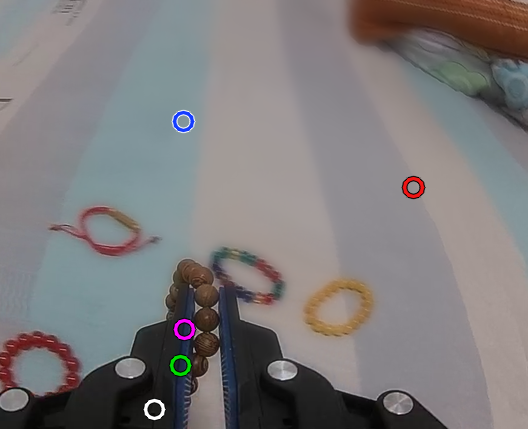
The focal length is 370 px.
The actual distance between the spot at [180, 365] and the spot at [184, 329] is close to 14 millimeters.
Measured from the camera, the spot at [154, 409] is 64 millimeters away.
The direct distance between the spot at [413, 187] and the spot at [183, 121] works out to 329 millimeters.
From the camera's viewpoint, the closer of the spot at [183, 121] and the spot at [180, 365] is the spot at [180, 365].
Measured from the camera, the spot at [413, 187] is 482 millimeters away.
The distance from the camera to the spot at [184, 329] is 89 millimeters.
